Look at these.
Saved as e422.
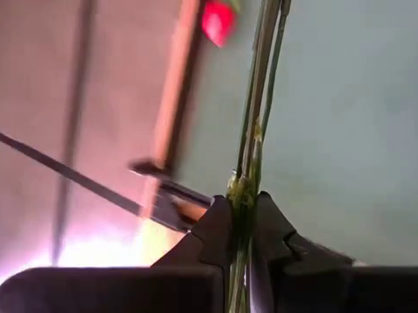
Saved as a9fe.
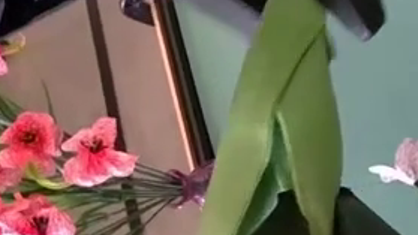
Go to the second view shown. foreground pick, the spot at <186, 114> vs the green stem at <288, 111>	green stem at <288, 111>
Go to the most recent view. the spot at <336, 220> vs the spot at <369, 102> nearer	spot at <336, 220>
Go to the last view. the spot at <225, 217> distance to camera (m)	0.10
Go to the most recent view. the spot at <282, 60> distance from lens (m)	0.10
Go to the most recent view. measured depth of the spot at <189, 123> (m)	0.59
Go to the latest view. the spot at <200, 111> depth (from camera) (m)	0.59
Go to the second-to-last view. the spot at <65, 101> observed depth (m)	1.67
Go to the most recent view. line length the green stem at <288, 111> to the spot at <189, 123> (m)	0.49
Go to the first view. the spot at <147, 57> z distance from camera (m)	1.39
